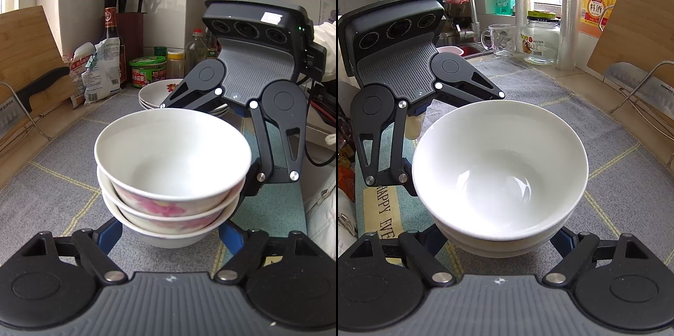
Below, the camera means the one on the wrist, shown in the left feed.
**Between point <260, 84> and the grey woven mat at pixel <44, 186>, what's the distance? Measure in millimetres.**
284

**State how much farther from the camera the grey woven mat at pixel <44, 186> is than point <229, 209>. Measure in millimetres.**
115

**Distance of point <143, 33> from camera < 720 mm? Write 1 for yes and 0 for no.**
1

